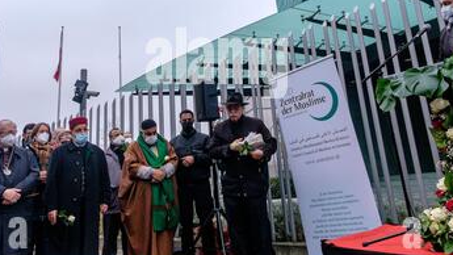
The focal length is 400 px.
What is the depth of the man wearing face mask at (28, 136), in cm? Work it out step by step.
Edge pixels: (31, 122), (24, 147)
Physical span ≈ 34.8 cm
Apparent span = √((31 − 24)² + (147 − 122)²) = 26 px
Distance = focal length × physical span / apparent span = 400 × 34.8 / 26 = 535.4 cm
